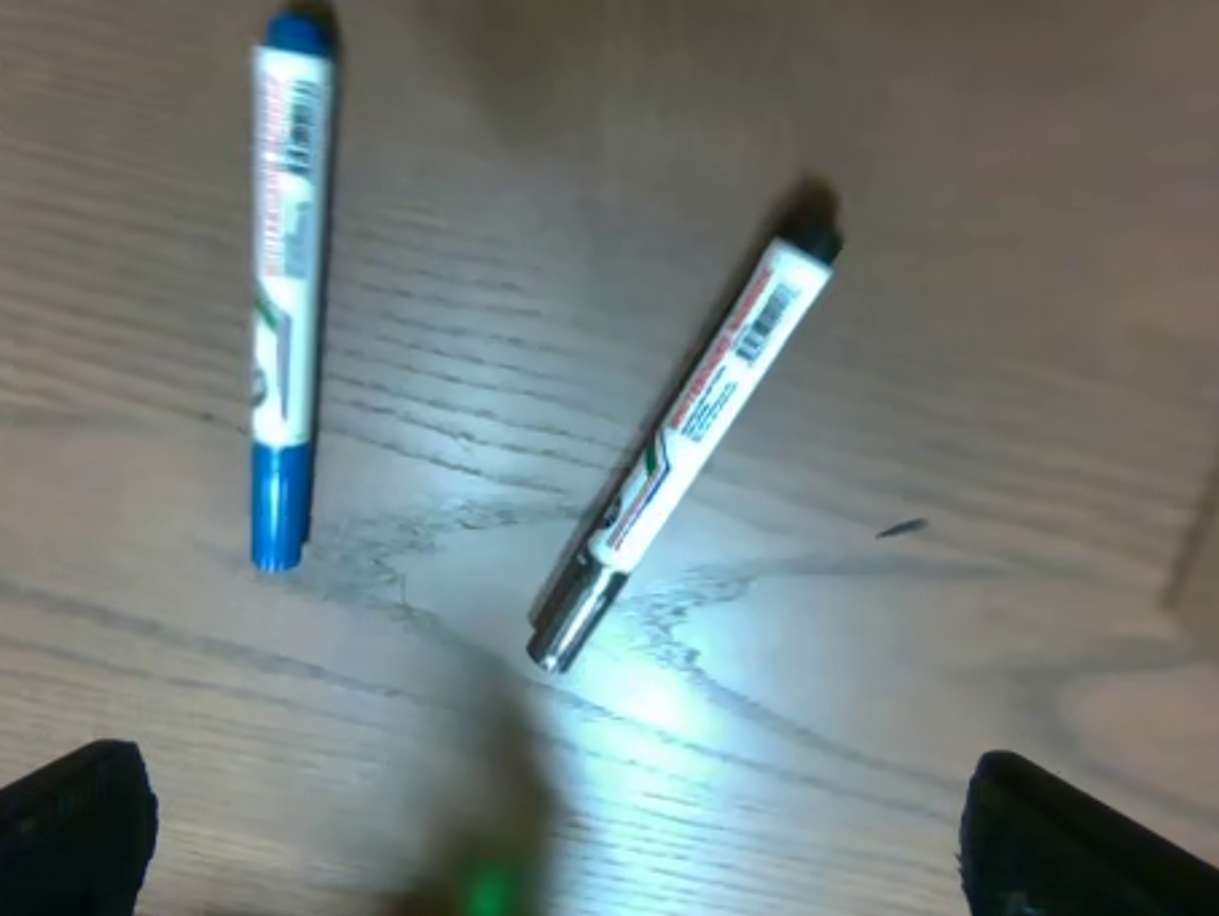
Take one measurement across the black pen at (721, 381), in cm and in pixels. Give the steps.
Physical span ≈ 14.6 cm
Opposite edges: (539, 665), (831, 211)
Span in pixels = √((831 - 539)² + (665 - 211)²) = 540 px
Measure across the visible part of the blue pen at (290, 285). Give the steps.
Physical span ≈ 1.6 cm
Opposite edges: (256, 284), (324, 287)
Span in pixels = √((324 - 256)² + (287 - 284)²) = 68 px
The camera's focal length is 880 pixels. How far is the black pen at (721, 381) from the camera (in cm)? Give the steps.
Depth = focal length × physical span / span in pixels = 880 × 14.6 / 540 = 23.8 cm
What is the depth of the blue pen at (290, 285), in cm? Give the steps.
Depth = focal length × physical span / span in pixels = 880 × 1.6 / 68 = 20.7 cm
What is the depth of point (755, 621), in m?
0.254
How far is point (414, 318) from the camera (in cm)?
22.5
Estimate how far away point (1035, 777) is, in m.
0.084
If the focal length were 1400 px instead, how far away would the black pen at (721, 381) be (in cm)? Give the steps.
Depth = focal length × physical span / span in pixels = 1400 × 14.6 / 540 = 37.9 cm
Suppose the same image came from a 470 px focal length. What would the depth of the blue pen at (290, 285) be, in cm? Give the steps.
Depth = focal length × physical span / span in pixels = 470 × 1.6 / 68 = 11.1 cm
